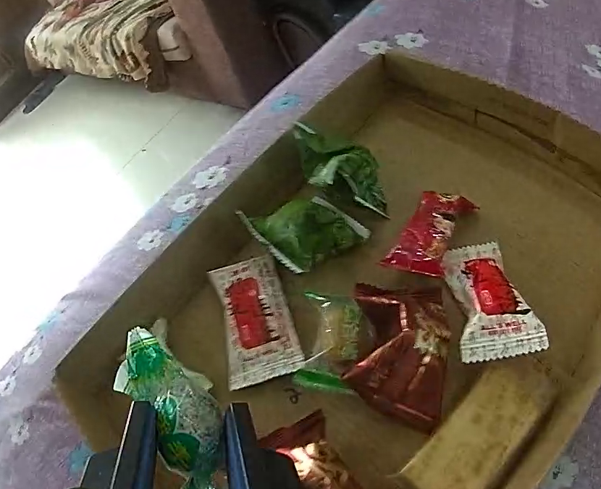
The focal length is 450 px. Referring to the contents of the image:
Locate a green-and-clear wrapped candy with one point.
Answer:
(187, 426)

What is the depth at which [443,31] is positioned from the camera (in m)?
0.337

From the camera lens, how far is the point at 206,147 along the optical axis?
59.50 inches

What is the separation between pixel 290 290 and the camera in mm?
235

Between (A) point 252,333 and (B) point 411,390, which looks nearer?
(B) point 411,390

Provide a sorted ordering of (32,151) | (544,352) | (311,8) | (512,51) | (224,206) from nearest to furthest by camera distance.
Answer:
(544,352)
(224,206)
(512,51)
(311,8)
(32,151)

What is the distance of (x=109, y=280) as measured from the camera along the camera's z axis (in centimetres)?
26.7

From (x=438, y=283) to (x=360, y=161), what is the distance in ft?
0.238

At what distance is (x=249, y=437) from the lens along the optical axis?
0.095 meters

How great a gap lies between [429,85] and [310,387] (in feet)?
0.680

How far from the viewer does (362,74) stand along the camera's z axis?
28.1cm

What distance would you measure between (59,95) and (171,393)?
2620 mm

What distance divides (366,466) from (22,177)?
7.022 feet

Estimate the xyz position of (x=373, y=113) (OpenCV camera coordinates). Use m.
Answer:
(0.053, -0.090, 0.297)

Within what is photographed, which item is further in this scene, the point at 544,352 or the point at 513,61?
the point at 513,61

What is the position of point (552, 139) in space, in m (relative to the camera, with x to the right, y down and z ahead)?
(0.155, -0.065, 0.233)

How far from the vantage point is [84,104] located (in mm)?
1999

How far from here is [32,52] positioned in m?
2.014
